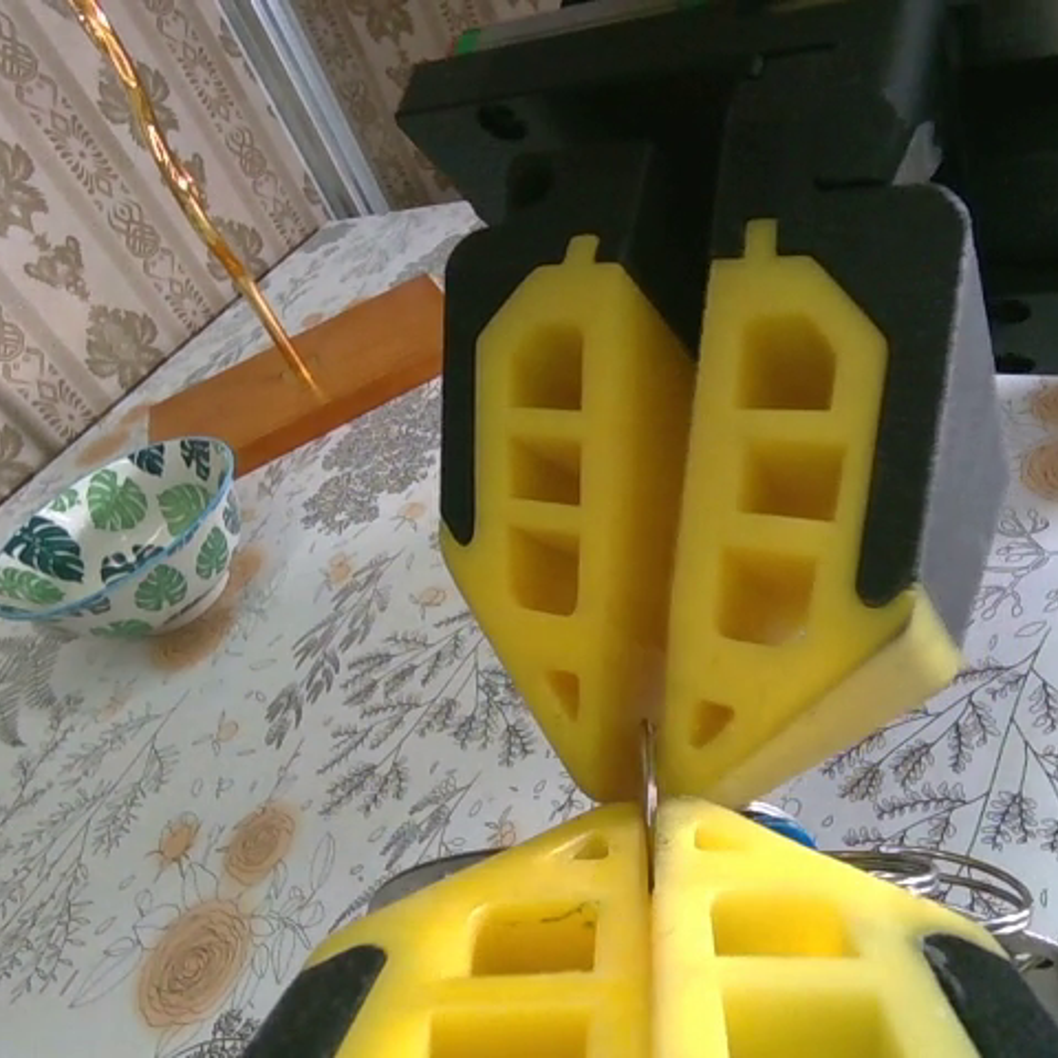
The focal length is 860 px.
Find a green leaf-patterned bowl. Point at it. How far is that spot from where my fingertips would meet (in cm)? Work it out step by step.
Where the fingertips would meet: pixel (654, 844), depth ≈ 9.4 cm
Green leaf-patterned bowl: pixel (80, 552), depth ≈ 43.6 cm
Ahead = object depth - fingertip depth = 43.6 - 9.4 = 34.2 cm
Right of the fingertips ≈ -28.7 cm
Down from the fingertips ≈ -2.3 cm
Straight-line distance = √(ahead² + right² + down²) = √(34.2² + (-28.7)² + (-2.3)²) = 44.7 cm
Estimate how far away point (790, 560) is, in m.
0.088
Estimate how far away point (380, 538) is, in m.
0.424
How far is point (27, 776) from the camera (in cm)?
37.2
